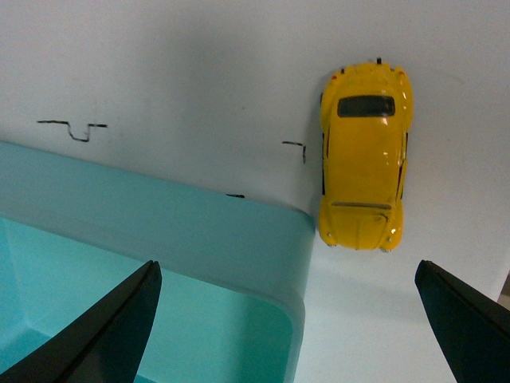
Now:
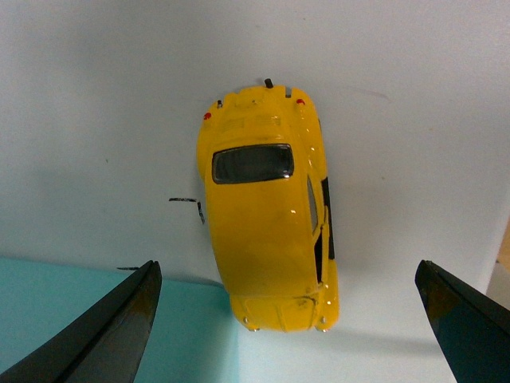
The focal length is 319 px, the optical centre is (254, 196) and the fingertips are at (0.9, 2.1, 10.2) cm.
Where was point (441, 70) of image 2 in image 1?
[504, 65]
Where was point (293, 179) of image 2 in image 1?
[393, 118]
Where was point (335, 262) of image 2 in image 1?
[401, 203]
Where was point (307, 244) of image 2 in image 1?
[395, 163]
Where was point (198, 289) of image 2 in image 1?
[290, 211]
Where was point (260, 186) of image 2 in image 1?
[370, 120]
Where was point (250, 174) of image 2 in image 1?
[364, 112]
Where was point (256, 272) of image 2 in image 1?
[357, 180]
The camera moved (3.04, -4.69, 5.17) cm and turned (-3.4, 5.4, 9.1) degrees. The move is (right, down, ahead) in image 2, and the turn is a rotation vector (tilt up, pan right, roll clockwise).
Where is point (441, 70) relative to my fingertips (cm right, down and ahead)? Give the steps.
In image 1: (504, 65)
Lens distortion: small
Corrected for the turn = (504, 65) rotated by (3.4, -5.4, -9.1) degrees = (441, 17)
Disparity in y = 17 − 70 = -53 px
Pixels from centre = 17 − 196 = -179 px
Depth = (focal length × move down − pixels from centre × move ahead) / disparity = (319 × (-4.69) − (-179) × 5.17) / (-53) = (-1496.11 − (-925.43)) / (-53) = -570.68 / (-53) = 10.8 cm
Right of the camera = (x − centre x) × depth / focal length = (441 − 254) × 10.8 / 319 = 6.3 cm
Down from the camera = (y − centre y) × depth / focal length = (70 − 196) × 10.8 / 319 = -4.3 cm
Offset = (right, down, depth) − fingertips = (6.3, -4.3, 10.8) − (0.9, 2.1, 10.2) = (5.4, -6.4, 0.6) cm
Between the fingers? no
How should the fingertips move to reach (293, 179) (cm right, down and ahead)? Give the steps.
In image 1: (393, 118)
Lens distortion: small
Corrected for the turn = (393, 118) rotated by (3.4, -5.4, -9.1) degrees = (346, 82)
Disparity in y = 82 − 179 = -97 px
Pixels from centre = 82 − 196 = -114 px
Depth = (focal length × move down − pixels from centre × move ahead) / disparity = (319 × (-4.69) − (-114) × 5.17) / (-97) = (-1496.11 − (-589.38)) / (-97) = -906.73 / (-97) = 9.3 cm
Right of the camera = (x − centre x) × depth / focal length = (293 − 254) × 9.3 / 319 = 1.1 cm
Down from the camera = (y − centre y) × depth / focal length = (179 − 196) × 9.3 / 319 = -0.5 cm
Offset = (right, down, depth) − fingertips = (1.1, -0.5, 9.3) − (0.9, 2.1, 10.2) = (0.2, -2.6, -0.9) cm
Between the fingers? no
